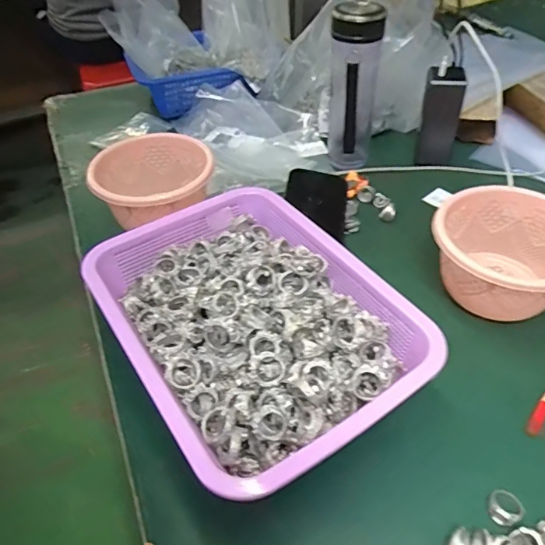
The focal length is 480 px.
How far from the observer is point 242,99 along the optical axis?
2.587 feet

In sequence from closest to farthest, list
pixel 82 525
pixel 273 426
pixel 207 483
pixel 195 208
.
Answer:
pixel 207 483, pixel 273 426, pixel 195 208, pixel 82 525

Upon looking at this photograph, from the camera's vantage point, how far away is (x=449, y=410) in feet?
1.409

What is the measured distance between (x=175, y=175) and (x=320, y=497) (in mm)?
450

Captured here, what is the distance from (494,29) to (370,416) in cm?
105.0

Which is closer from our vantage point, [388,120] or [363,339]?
[363,339]

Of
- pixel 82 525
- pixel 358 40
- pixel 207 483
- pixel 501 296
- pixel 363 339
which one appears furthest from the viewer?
pixel 82 525

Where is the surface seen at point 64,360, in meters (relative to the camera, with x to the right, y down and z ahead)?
(-0.604, 0.256, 1.389)

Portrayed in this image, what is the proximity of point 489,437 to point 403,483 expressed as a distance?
3.32 inches

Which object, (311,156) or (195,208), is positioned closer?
(195,208)

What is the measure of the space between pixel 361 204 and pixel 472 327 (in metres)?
0.226

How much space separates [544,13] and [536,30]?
0.350 feet

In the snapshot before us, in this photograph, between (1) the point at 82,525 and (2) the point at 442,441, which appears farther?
(1) the point at 82,525

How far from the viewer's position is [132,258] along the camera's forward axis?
19.83 inches

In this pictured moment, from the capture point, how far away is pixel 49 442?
48.12 inches

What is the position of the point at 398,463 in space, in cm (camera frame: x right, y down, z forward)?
(11.2, 17.0, 42.6)

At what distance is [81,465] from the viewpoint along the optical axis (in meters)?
1.171

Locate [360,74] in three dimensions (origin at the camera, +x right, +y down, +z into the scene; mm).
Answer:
(114, -258, 623)

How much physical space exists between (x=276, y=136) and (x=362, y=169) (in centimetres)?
15.9

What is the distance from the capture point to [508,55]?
0.924 meters

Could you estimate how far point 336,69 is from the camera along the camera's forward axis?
64.9 centimetres

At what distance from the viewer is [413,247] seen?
0.598 metres

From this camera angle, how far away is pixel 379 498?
0.422m
